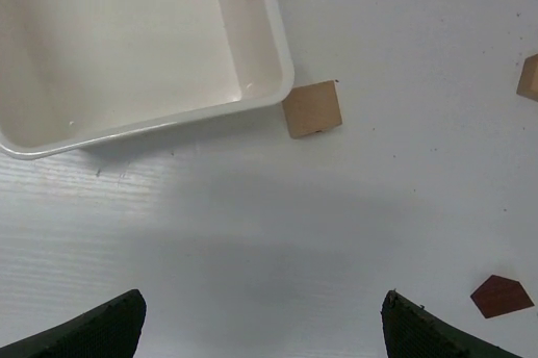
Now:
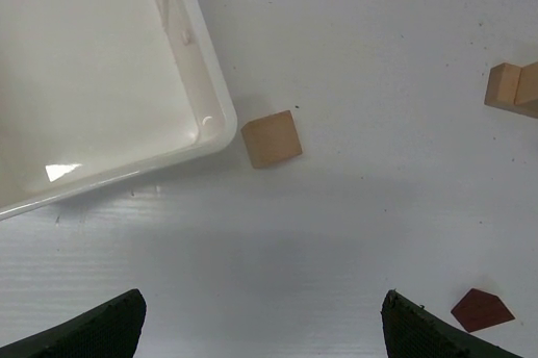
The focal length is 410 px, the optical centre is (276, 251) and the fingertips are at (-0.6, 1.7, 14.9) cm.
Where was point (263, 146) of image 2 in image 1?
[304, 114]
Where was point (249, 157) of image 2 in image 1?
[287, 126]
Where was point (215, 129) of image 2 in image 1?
[263, 88]
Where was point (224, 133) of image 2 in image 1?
[280, 86]
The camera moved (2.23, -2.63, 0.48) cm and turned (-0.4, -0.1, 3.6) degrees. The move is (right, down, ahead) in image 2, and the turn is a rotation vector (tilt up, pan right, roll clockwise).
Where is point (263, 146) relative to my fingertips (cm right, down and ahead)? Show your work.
In image 1: (304, 114)
Lens distortion: small
Without the rotation = (304, 114) rotated by (0.4, 0.1, -3.6) degrees = (296, 109)
Disparity in y = 109 - 146 = -37 px
Pixels from centre = 109 - 251 = -142 px
Depth = (focal length × move down - pixels from centre × move ahead) / disparity = (410 × (-2.63) - (-142) × 0.48) / (-37) = (-1078.3 - (-68.16)) / (-37) = -1010.14 / (-37) = 27.3 cm
Right of the camera = (x - centre x) × depth / focal length = (263 - 276) × 27.3 / 410 = -0.9 cm
Down from the camera = (y - centre y) × depth / focal length = (146 - 251) × 27.3 / 410 = -7.0 cm
Offset = (right, down, depth) - fingertips = (-0.9, -7.0, 27.3) - (-0.6, 1.7, 14.9) = (-0.3, -8.7, 12.4) cm
Between the fingers? no
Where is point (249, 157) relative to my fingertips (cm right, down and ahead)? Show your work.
In image 1: (287, 126)
Lens distortion: small
Without the rotation = (287, 126) rotated by (0.4, 0.1, -3.6) degrees = (280, 122)
Disparity in y = 122 - 157 = -35 px
Pixels from centre = 122 - 251 = -129 px
Depth = (focal length × move down - pixels from centre × move ahead) / disparity = (410 × (-2.63) - (-129) × 0.48) / (-35) = (-1078.3 - (-61.92)) / (-35) = -1016.38 / (-35) = 29.0 cm
Right of the camera = (x - centre x) × depth / focal length = (249 - 276) × 29.0 / 410 = -1.9 cm
Down from the camera = (y - centre y) × depth / focal length = (157 - 251) × 29.0 / 410 = -6.6 cm
Offset = (right, down, depth) - fingertips = (-1.9, -6.6, 29.0) - (-0.6, 1.7, 14.9) = (-1.3, -8.3, 14.1) cm
Between the fingers? no
